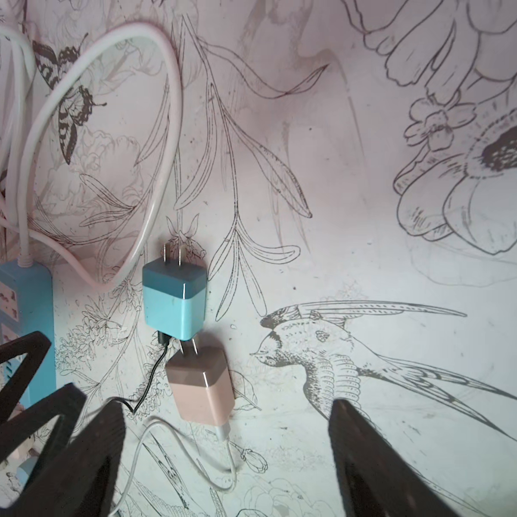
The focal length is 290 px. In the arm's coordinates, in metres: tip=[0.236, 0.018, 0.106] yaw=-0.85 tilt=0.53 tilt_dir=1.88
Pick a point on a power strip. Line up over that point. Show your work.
Power strip: at (26, 314)
Spot straight below the gripper: (304, 302)
Offset right in the image ≈ -0.266 m
Offset up in the image ≈ -0.057 m
Image right, in the arm's axes = (cos(yaw), sin(yaw)) = (cos(-0.85), sin(-0.85)) = (0.660, -0.751)
Image up, in the arm's axes = (-sin(yaw), cos(yaw)) = (0.751, 0.660)
Move = offset right × image right + offset up × image up = -0.266 × (0.660, -0.751) + (-0.057) × (0.751, 0.660) = (-0.218, 0.162) m
Target = tip + move = (0.236, 0.018) + (-0.218, 0.162) = (0.018, 0.180) m
Distance to move = √((-0.218)² + 0.162²) = 0.272 m
Already lined up (within 0.02 m)? 0.272 ≥ 0.02, so no
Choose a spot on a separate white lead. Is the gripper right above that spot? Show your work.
Separate white lead: at (230, 456)
Spot straight below the gripper: (304, 302)
Offset right in the image ≈ -0.051 m
Offset up in the image ≈ -0.141 m
Image right, in the arm's axes = (cos(yaw), sin(yaw)) = (cos(-0.85), sin(-0.85)) = (0.660, -0.751)
Image up, in the arm's axes = (-sin(yaw), cos(yaw)) = (0.751, 0.660)
Move = offset right × image right + offset up × image up = -0.051 × (0.660, -0.751) + (-0.141) × (0.751, 0.660) = (-0.140, -0.055) m
Target = tip + move = (0.236, 0.018) + (-0.140, -0.055) = (0.096, -0.037) m
Distance to move = √((-0.140)² + (-0.055)²) = 0.150 m
Lined up (within 0.02 m)? 0.150 ≥ 0.02, so no
